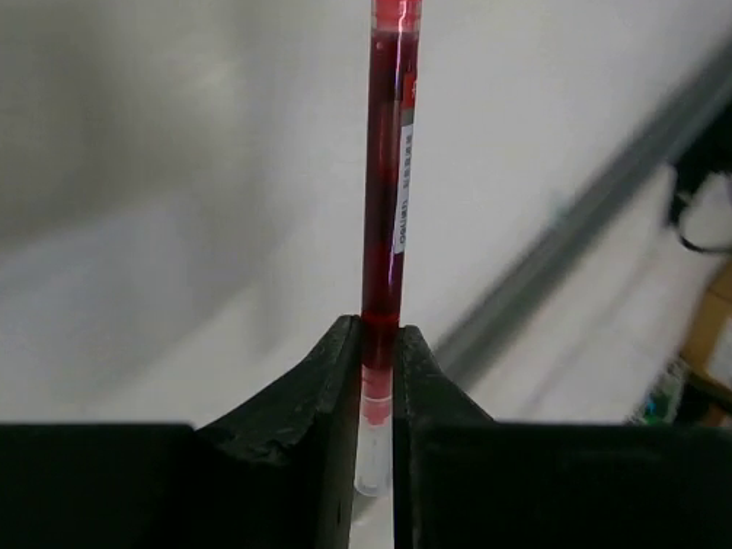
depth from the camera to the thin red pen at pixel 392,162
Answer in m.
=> Along the camera's viewing axis, the thin red pen at pixel 392,162 is 0.118 metres out.
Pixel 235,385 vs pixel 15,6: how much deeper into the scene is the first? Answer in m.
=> Along the optical axis, pixel 235,385 is offset behind pixel 15,6 by 0.097 metres.
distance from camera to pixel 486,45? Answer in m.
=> The distance between the lens and pixel 486,45 is 0.229 metres.
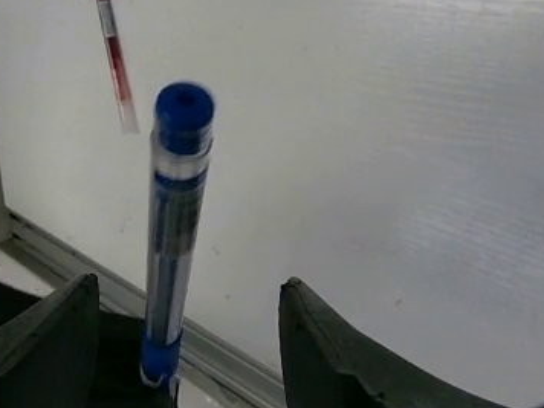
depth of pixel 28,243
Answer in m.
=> Along the camera's viewing axis, pixel 28,243 is 0.766 metres out.
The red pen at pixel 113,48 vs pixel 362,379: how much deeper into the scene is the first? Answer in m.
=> Along the optical axis, the red pen at pixel 113,48 is offset behind pixel 362,379 by 0.420 metres.
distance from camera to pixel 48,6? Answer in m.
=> The distance between the lens and pixel 48,6 is 0.557 metres.
